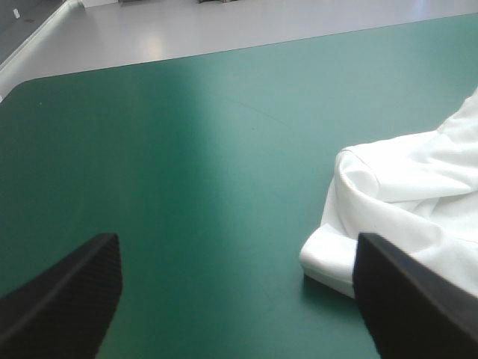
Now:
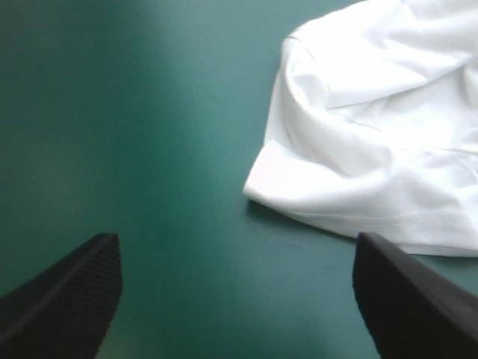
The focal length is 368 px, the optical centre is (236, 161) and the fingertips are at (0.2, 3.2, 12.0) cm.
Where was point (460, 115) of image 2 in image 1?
out of view
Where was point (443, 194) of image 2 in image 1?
out of view
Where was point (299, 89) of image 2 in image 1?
[352, 181]
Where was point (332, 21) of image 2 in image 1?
[380, 145]
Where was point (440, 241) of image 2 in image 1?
out of view
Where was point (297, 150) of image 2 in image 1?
[350, 235]
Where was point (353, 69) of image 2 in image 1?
[400, 174]
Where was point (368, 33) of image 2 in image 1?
[412, 154]
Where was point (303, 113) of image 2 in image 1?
[356, 200]
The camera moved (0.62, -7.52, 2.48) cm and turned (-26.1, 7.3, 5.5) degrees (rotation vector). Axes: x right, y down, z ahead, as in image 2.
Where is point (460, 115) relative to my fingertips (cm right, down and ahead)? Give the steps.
Same point in image 1: out of view, so can't triangulate
Depth by eye: about 27.4 cm
Right of the camera: about 16.5 cm
Down from the camera: about -3.4 cm
Offset = (right, down, depth) - fingertips = (16.5, -3.4, 27.4) - (0.2, 3.2, 12.0) = (16.3, -6.6, 15.4) cm
If I closed now, would that point be between the fingertips? no
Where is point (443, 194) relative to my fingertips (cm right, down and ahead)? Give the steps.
Same point in image 1: out of view, so can't triangulate
Depth by eye: about 22.0 cm
Right of the camera: about 12.2 cm
Down from the camera: about 1.9 cm
Offset = (right, down, depth) - fingertips = (12.2, 1.9, 22.0) - (0.2, 3.2, 12.0) = (12.0, -1.3, 10.0) cm
If I closed now, would that point be between the fingertips? no
